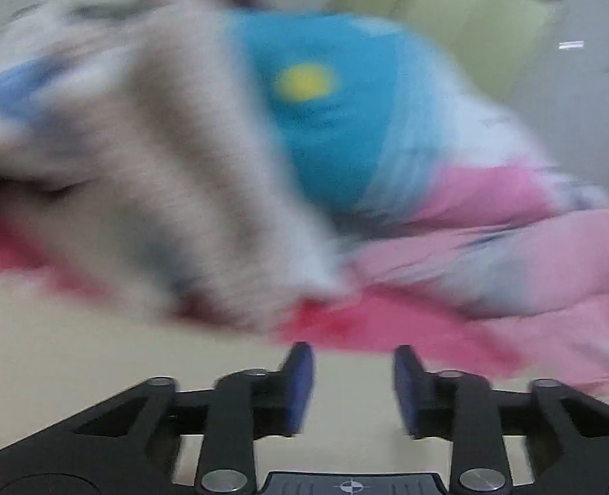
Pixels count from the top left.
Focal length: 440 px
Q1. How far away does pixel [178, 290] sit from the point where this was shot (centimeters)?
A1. approximately 32.1 centimeters

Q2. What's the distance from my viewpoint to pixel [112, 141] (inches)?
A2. approximately 9.9 inches

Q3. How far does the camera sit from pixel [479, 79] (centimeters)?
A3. approximately 189.5 centimeters

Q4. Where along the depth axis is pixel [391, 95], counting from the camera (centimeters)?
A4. approximately 55.8 centimeters

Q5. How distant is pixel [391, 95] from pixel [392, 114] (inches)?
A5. approximately 1.2 inches

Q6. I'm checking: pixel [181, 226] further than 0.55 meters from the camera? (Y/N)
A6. N

